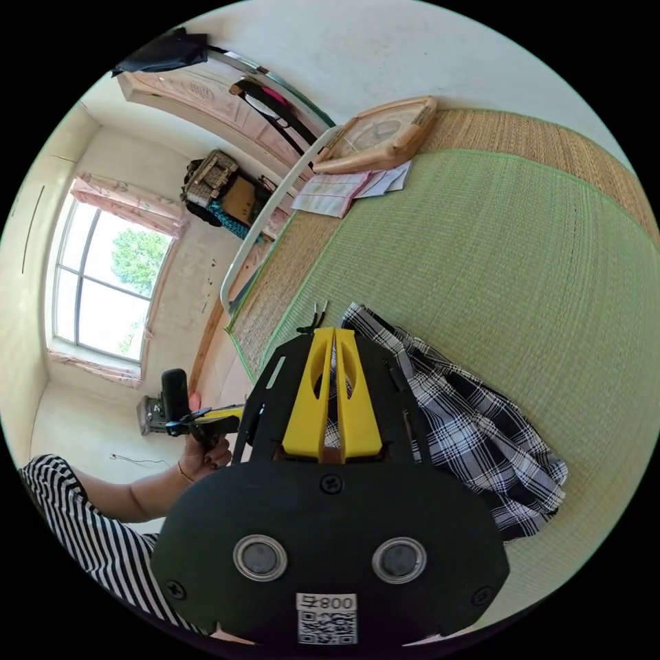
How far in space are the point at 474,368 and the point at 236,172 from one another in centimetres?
217.8

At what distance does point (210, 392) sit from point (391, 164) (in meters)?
2.941

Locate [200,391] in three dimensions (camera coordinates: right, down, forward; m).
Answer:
(-2.134, 0.904, 2.568)

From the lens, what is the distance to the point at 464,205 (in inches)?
9.19

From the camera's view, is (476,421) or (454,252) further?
(454,252)

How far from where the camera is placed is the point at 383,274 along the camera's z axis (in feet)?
1.032

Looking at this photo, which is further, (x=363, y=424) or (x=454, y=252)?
(x=454, y=252)

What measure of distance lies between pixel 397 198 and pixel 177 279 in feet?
9.059

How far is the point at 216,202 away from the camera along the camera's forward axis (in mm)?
1329

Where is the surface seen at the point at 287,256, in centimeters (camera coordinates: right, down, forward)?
(-14.0, -23.5, 54.1)

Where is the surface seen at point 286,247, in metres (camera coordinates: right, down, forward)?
(-0.151, -0.273, 0.562)

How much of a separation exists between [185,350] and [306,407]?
330.7 cm

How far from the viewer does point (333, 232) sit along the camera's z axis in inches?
17.05

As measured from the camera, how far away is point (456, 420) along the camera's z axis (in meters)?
0.179

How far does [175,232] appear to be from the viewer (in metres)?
1.633

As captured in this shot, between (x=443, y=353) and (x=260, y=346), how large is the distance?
442 millimetres

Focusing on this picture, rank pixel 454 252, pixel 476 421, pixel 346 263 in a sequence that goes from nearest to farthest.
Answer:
pixel 476 421 < pixel 454 252 < pixel 346 263

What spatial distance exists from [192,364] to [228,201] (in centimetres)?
247.9

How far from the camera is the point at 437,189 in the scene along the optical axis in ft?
0.887

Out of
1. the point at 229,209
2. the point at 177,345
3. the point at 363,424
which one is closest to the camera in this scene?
the point at 363,424

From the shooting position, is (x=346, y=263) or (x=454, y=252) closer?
(x=454, y=252)

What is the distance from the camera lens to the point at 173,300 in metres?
2.047

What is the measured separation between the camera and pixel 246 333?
572 millimetres
